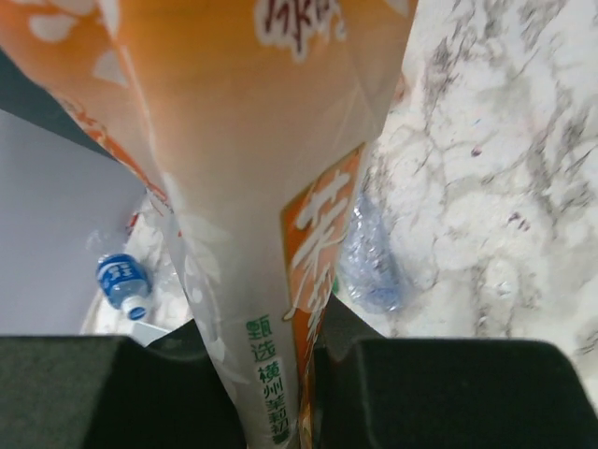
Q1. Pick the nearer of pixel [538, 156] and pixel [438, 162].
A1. Pixel [538, 156]

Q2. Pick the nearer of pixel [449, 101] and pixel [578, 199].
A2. Pixel [578, 199]

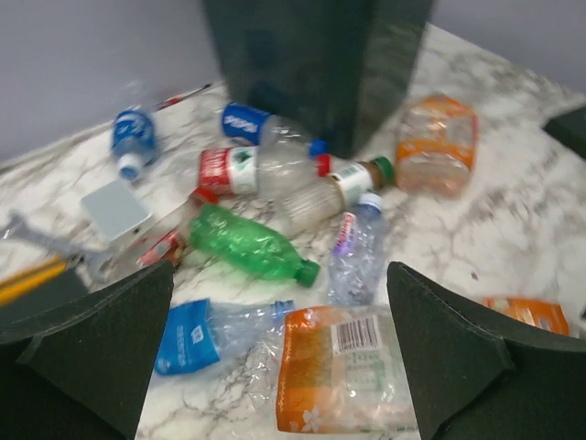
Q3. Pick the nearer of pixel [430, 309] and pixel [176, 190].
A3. Pixel [430, 309]

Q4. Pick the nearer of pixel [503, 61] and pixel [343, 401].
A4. Pixel [343, 401]

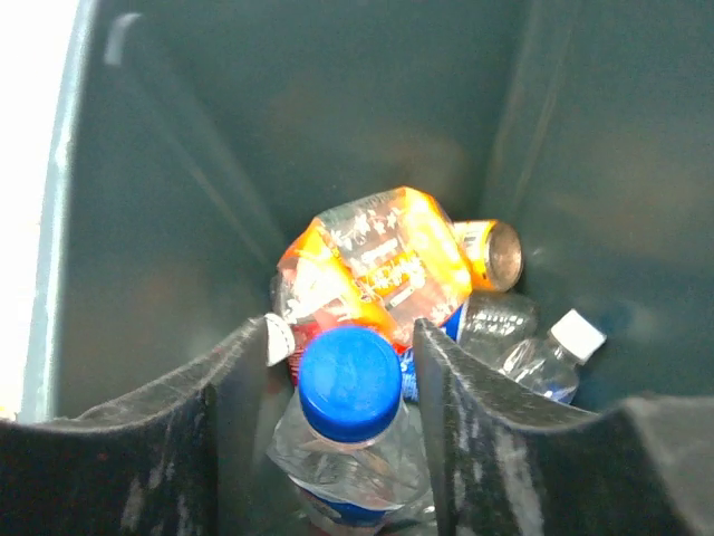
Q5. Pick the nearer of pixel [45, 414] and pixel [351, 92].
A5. Pixel [45, 414]

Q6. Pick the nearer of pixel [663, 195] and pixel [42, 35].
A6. Pixel [663, 195]

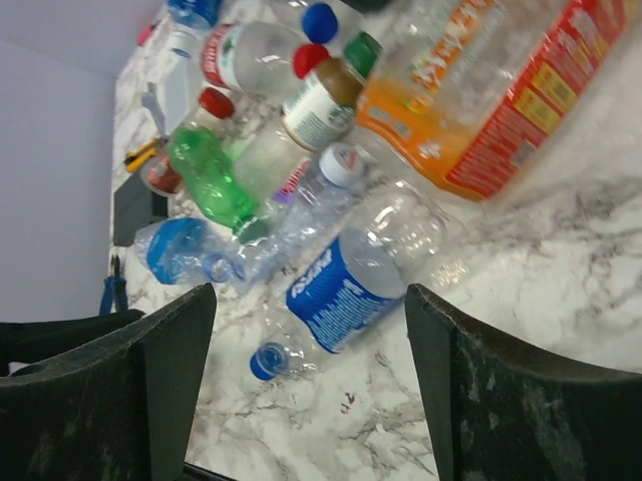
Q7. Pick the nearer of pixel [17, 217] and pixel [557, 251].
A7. Pixel [557, 251]

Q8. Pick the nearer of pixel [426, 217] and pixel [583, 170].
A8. Pixel [583, 170]

